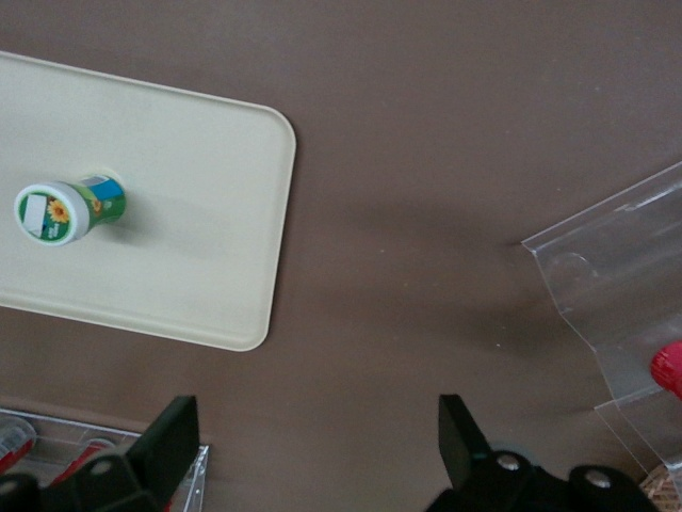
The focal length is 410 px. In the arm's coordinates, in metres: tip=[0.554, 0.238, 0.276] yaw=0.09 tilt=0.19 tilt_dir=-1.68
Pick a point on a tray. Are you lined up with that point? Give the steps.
Tray: pixel (203, 203)
Where the gripper would land: (347, 223)
Error right in the image ≈ -0.147 m
Error up in the image ≈ 0.023 m
Image right, in the arm's axes = (cos(yaw), sin(yaw)) = (cos(0.09), sin(0.09)) = (0.996, 0.090)
Image up, in the arm's axes = (-sin(yaw), cos(yaw)) = (-0.090, 0.996)
Move = error right × image right + error up × image up = -0.147 × (0.996, 0.090) + 0.023 × (-0.090, 0.996) = (-0.148, 0.010) m
Goal = tip + move = (0.554, 0.238) + (-0.148, 0.010) = (0.406, 0.248) m
Distance to move = √((-0.148)² + 0.010²) = 0.148 m
Lined up (within 0.02 m)? 0.148 ≥ 0.02, so no
